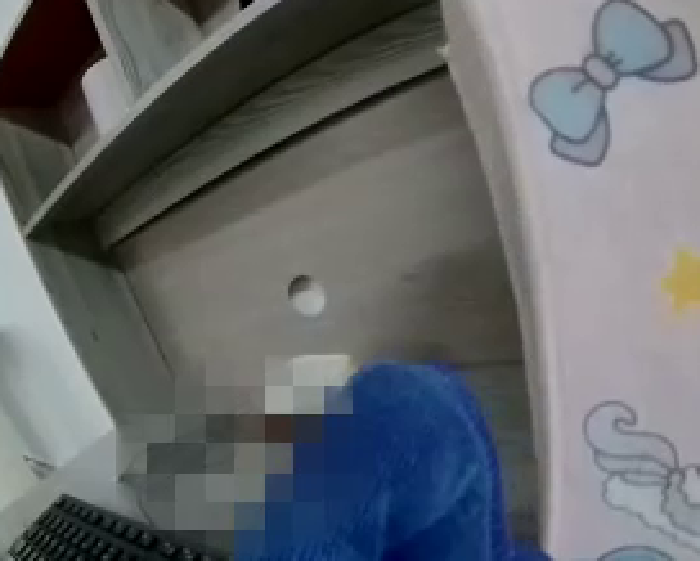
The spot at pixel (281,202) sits 44.1 cm from the camera.
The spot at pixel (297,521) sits 7.0 cm from the camera.
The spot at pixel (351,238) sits 42.4 cm from the camera.
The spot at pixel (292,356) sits 49.7 cm from the camera.
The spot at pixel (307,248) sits 44.6 cm from the camera.
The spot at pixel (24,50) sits 37.8 cm from the camera.
